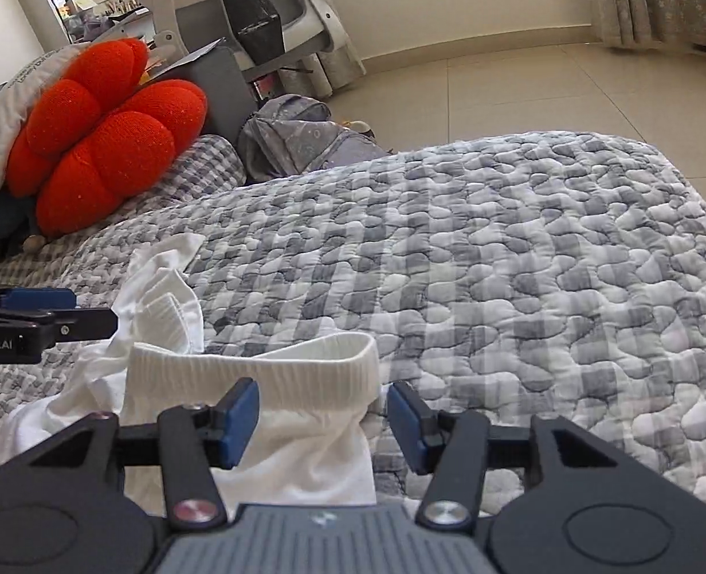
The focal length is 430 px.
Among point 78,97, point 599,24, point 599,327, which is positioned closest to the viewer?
point 599,327

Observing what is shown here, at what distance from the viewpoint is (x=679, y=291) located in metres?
0.18

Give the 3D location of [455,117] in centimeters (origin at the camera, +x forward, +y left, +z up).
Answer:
(137.6, -36.5, 58.5)

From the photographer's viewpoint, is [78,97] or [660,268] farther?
[78,97]

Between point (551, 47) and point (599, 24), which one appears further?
point (551, 47)

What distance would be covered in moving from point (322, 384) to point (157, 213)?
412mm

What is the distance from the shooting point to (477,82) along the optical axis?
5.127 feet

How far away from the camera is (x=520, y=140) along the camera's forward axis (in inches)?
12.88

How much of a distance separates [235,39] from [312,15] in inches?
9.06

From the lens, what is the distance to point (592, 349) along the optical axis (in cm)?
17.7

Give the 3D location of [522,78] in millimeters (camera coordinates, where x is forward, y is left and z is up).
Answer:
(1483, -702, 834)

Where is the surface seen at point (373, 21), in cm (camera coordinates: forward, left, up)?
(186.9, -12.9, 134.7)

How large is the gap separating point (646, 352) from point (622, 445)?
0.162 ft

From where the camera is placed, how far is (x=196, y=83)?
71.6cm

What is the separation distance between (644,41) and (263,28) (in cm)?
169.9

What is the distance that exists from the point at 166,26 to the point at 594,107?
4.308ft

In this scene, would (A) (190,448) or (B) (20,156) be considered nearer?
(A) (190,448)

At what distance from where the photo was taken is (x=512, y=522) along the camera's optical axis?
0.05 meters

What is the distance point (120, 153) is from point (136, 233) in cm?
16.8

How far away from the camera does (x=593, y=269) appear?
8.30 inches

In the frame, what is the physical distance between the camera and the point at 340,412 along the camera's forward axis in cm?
16.7

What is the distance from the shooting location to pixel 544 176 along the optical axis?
0.936 ft

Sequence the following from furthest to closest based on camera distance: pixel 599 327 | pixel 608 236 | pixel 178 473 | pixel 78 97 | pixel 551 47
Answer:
pixel 551 47 > pixel 78 97 > pixel 608 236 > pixel 599 327 > pixel 178 473
